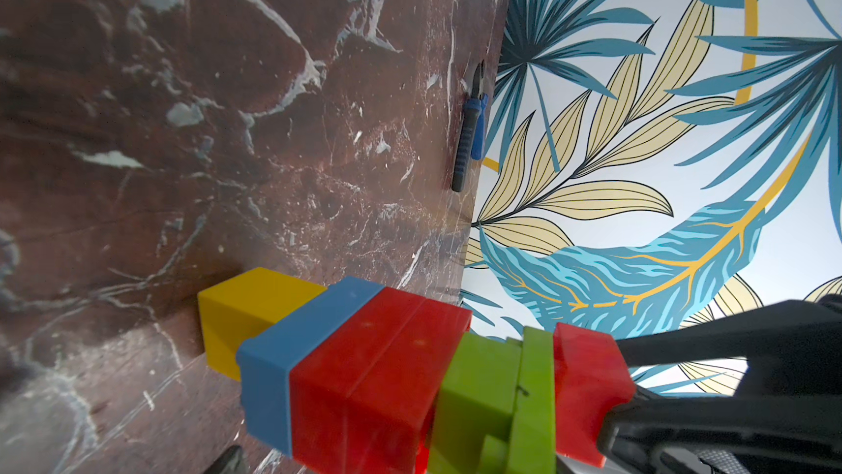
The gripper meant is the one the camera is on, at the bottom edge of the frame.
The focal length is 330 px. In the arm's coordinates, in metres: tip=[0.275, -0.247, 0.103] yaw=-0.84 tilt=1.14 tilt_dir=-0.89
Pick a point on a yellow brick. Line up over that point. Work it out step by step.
Yellow brick: pixel (245, 304)
Going straight down, the gripper lands at: (174, 359)
Offset right in the picture ~ 0.018 m
Offset up in the picture ~ 0.020 m
Picture right, in the arm's axes = (cos(yaw), sin(yaw)) = (cos(-0.84), sin(-0.84)) = (0.667, -0.745)
Picture up, in the arm's axes = (-sin(yaw), cos(yaw)) = (0.745, 0.667)
Move = offset right * picture right + offset up * picture up = 0.018 * (0.667, -0.745) + 0.020 * (0.745, 0.667) = (0.027, 0.000) m
New position = tip + move = (0.275, -0.247) + (0.027, 0.000) = (0.302, -0.247) m
Distance to move = sqrt(0.027**2 + 0.000**2) = 0.027 m
Already lined up (within 0.02 m)? 0.027 >= 0.02, so no
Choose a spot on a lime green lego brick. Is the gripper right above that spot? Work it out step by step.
Lime green lego brick: pixel (478, 388)
Going straight down, the gripper lands at: (174, 359)
Offset right in the picture ~ 0.017 m
Offset up in the picture ~ 0.019 m (measured in the arm's xy plane; from this camera angle, the point appears below the landing spot)
Picture right, in the arm's axes = (cos(yaw), sin(yaw)) = (cos(-0.84), sin(-0.84)) = (0.667, -0.745)
Picture up, in the arm's axes = (-sin(yaw), cos(yaw)) = (0.745, 0.667)
Move = offset right * picture right + offset up * picture up = 0.017 * (0.667, -0.745) + 0.019 * (0.745, 0.667) = (0.025, 0.000) m
New position = tip + move = (0.275, -0.247) + (0.025, 0.000) = (0.300, -0.247) m
Distance to move = sqrt(0.025**2 + 0.000**2) = 0.025 m
Lined up (within 0.02 m)? 0.025 >= 0.02, so no
